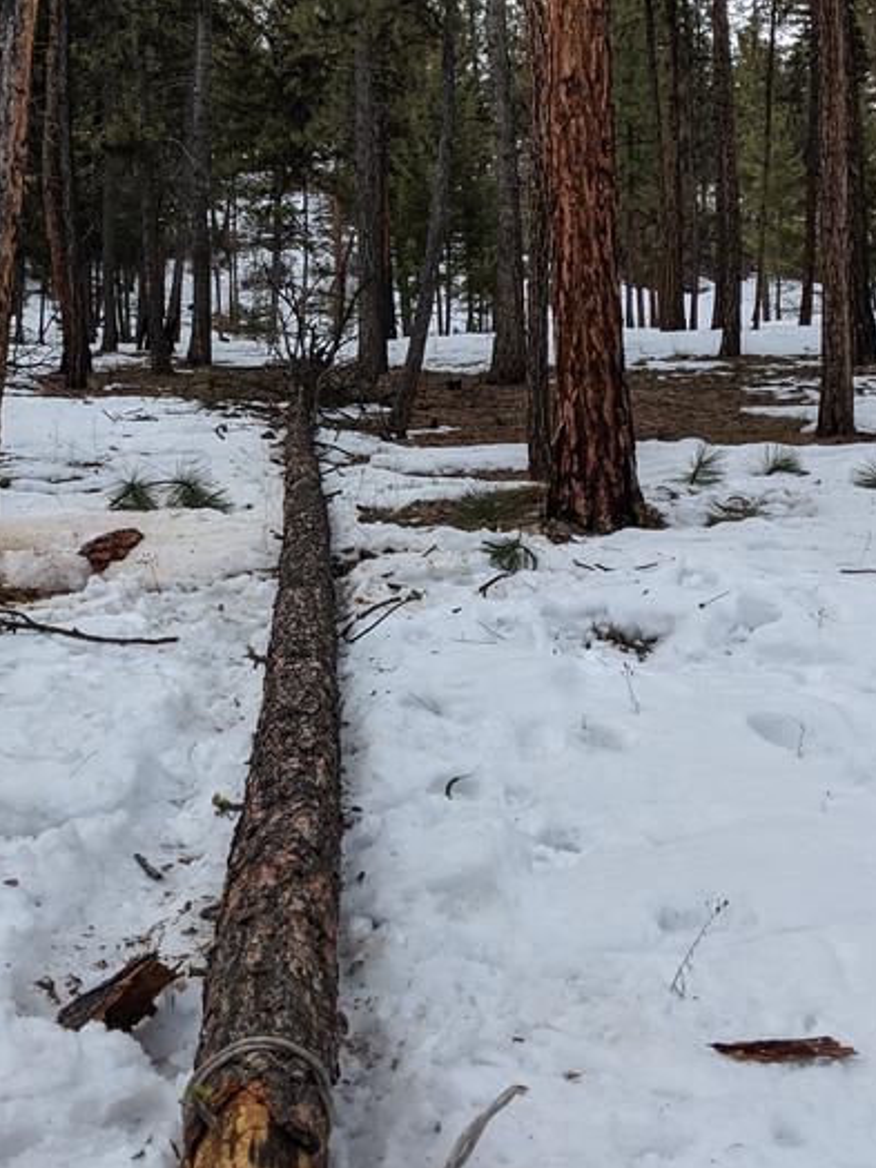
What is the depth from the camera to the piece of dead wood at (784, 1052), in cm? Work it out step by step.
Edge pixels: (716, 1055), (855, 1049)
Physical span across the line of sight: about 30.8 cm
Apparent span = sqrt((855 - 716)^2 + (1055 - 1049)^2) = 139 px
Focal length: about 1050 px
Distance = focal length * physical span / apparent span = 1050 * 30.8 / 139 = 232.7 cm
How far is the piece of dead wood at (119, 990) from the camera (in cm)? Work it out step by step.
Edge pixels: (68, 1030), (170, 965)
Physical span across the line of sight: about 29.8 cm
Apparent span = sqrt((170 - 68)^2 + (1030 - 965)^2) = 121 px
Distance = focal length * physical span / apparent span = 1050 * 29.8 / 121 = 258.6 cm
